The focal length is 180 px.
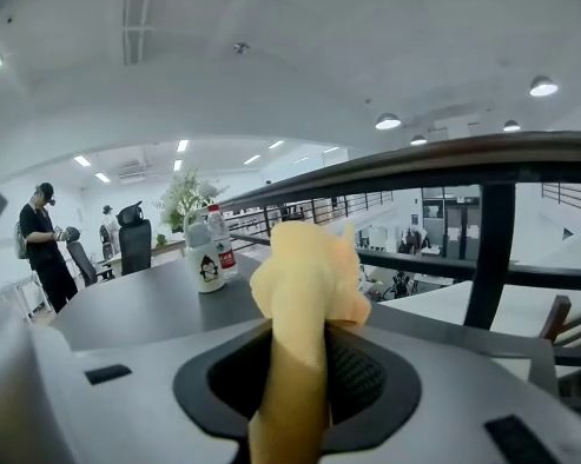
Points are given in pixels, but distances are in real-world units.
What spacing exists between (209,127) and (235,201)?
2581mm

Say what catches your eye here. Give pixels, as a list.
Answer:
- bunched wad (305, 287)

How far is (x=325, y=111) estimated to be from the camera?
365.3 cm

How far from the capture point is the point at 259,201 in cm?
72.3

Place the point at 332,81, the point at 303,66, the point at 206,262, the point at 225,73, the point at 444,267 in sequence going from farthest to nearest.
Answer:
the point at 332,81
the point at 303,66
the point at 225,73
the point at 206,262
the point at 444,267

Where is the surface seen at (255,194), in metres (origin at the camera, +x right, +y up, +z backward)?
(-0.146, 0.153, -0.719)

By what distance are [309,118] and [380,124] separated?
151.9 cm

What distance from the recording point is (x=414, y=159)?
261 millimetres

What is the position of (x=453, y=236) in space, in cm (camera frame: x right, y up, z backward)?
(660.3, -17.9, -564.1)

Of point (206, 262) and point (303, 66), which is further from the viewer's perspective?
point (303, 66)

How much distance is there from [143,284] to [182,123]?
114.60 inches

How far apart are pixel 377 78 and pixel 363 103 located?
975 mm

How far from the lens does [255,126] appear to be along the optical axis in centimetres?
300.9

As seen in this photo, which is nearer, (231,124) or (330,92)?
(231,124)

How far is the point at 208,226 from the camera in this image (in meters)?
0.459

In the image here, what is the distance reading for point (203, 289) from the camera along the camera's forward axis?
44.5cm

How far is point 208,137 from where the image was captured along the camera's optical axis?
2.687 meters

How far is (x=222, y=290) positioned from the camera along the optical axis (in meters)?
0.465
